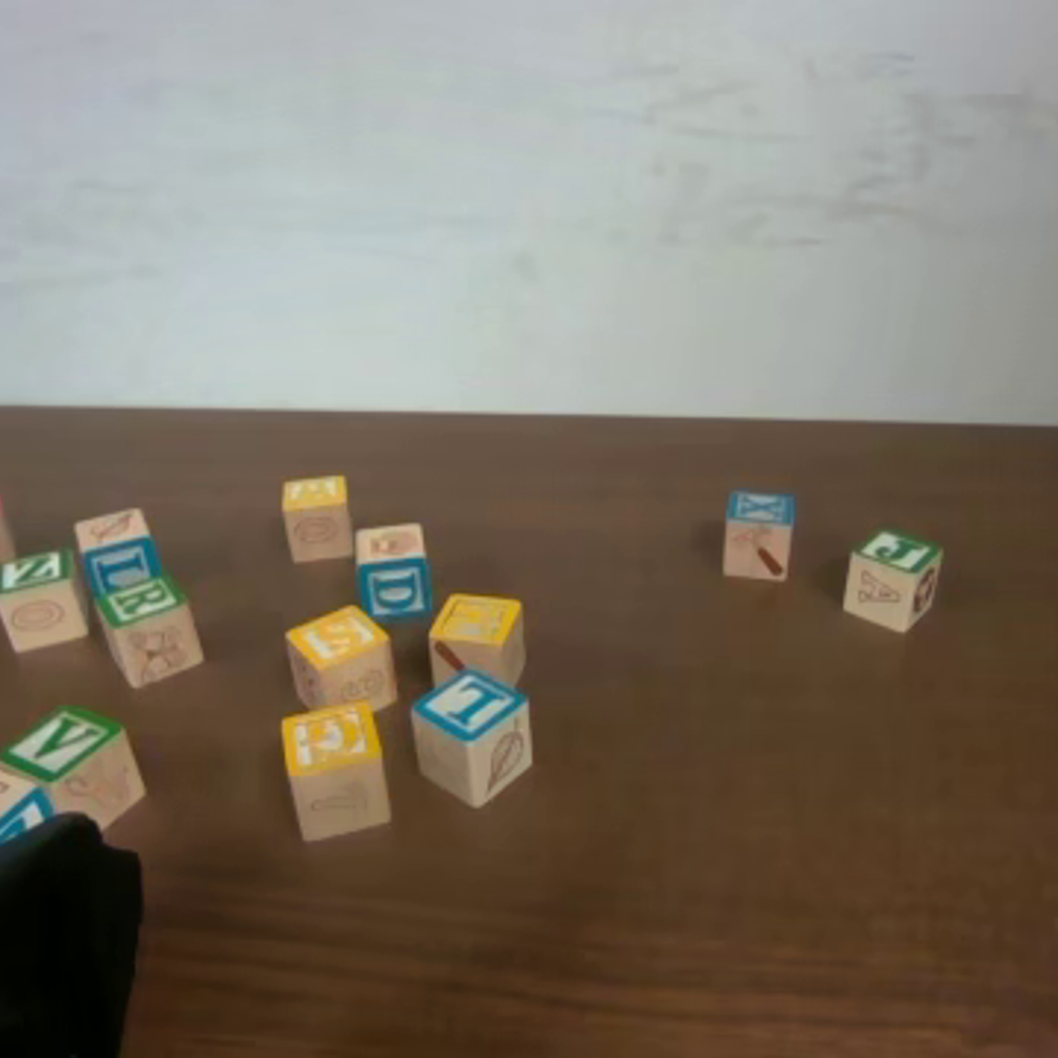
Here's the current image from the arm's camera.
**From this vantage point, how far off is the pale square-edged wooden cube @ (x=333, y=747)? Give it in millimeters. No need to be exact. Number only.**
315

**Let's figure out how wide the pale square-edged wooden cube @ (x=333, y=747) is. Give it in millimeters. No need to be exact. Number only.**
30

